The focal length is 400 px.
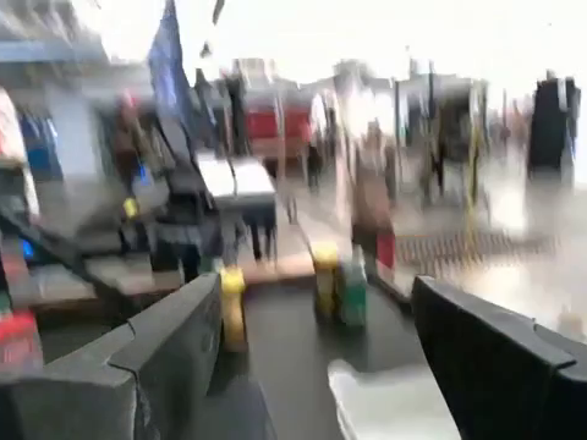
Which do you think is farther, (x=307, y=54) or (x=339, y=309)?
(x=307, y=54)

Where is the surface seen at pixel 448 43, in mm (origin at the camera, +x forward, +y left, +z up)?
(3738, -1449, 1656)

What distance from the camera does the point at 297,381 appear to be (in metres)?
0.531

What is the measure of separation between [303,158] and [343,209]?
28.47 inches

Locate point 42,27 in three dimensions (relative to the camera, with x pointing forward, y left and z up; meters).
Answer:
(3.083, 1.999, 1.532)

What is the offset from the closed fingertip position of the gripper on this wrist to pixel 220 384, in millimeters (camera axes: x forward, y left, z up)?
(425, 107, -205)

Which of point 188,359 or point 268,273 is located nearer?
point 188,359

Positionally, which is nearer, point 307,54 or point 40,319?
point 40,319

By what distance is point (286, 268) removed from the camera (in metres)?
0.885

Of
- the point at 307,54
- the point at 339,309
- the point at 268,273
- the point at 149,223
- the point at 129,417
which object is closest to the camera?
the point at 129,417

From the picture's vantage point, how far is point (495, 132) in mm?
4026

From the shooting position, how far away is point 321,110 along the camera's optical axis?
13.387 ft

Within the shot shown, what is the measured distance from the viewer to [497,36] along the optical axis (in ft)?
12.125

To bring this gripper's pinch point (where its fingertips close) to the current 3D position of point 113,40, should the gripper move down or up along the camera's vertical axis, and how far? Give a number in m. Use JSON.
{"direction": "up", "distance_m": 1.473}

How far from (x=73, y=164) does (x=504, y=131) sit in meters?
4.103

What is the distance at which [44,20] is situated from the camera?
306.7 cm

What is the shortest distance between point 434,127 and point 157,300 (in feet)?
12.897

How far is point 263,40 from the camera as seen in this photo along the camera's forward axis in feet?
12.422

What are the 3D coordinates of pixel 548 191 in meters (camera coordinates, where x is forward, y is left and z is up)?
(4.433, -2.827, 0.318)

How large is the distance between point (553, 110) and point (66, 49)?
4428 millimetres

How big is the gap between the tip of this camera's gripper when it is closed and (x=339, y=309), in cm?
62.5

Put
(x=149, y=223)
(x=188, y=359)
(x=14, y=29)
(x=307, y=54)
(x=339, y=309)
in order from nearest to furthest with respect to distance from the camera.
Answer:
(x=188, y=359)
(x=149, y=223)
(x=339, y=309)
(x=14, y=29)
(x=307, y=54)

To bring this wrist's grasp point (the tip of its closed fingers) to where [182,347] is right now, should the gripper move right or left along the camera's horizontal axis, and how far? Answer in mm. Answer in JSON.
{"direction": "left", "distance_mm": 29}

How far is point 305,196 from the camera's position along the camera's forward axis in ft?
14.111

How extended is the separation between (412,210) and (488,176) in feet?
2.827

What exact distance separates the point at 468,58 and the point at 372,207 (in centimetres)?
171.9

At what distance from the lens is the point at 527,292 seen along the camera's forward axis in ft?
9.267
